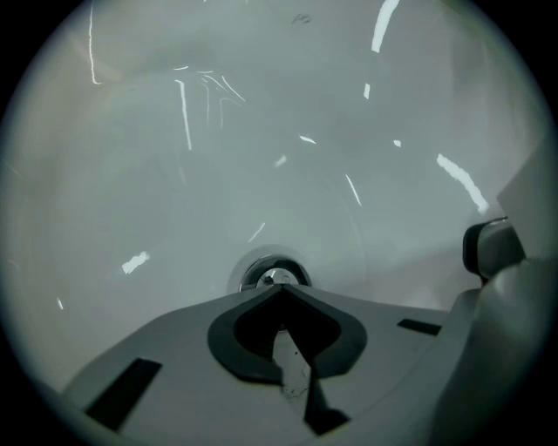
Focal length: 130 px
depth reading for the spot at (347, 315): 5.9 cm
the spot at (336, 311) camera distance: 6.3 cm
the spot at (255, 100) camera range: 17.3 cm
